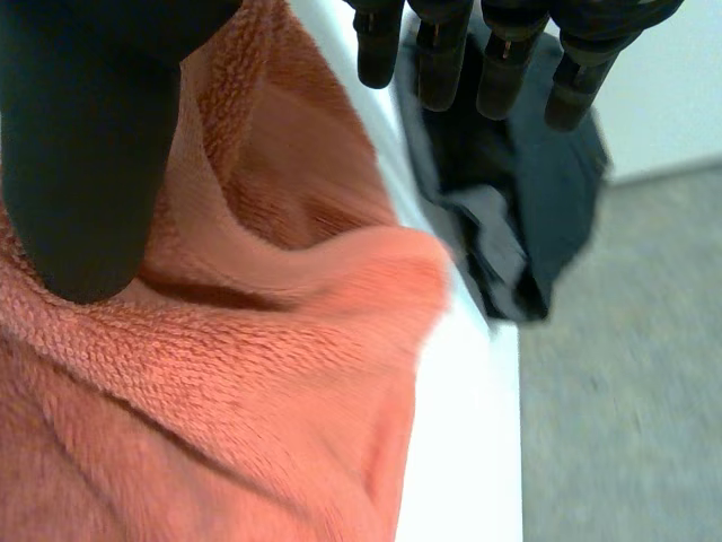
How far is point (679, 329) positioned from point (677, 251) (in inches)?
5.11

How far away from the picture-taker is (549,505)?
0.551 metres

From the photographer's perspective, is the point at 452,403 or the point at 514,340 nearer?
the point at 452,403

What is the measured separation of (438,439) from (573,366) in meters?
0.376

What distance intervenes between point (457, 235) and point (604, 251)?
0.386 metres

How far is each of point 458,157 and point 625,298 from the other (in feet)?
1.358

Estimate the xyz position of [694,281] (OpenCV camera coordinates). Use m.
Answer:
(0.472, 0.020, 0.616)

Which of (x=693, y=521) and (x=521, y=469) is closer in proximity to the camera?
(x=693, y=521)

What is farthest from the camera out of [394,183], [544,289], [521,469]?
[521,469]

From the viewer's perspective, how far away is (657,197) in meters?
0.720

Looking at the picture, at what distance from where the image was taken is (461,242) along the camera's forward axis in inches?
18.50

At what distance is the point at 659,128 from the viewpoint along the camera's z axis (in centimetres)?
67.6

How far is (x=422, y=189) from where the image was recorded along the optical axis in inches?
15.48

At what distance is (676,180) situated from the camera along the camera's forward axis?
0.720 meters

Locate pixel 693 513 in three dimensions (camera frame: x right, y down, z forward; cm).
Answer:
(36.7, 26.8, 48.2)

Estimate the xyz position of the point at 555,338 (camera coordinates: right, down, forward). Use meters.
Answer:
(0.301, 0.107, 0.670)

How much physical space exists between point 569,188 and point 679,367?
0.313m

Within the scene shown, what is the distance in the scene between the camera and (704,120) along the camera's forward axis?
2.207 ft

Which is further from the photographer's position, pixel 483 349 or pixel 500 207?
pixel 483 349

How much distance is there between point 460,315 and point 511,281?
64 millimetres

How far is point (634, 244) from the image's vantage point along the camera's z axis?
69.3cm

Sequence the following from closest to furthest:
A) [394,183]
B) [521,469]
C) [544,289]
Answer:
[394,183], [544,289], [521,469]

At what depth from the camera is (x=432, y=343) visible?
0.373 metres
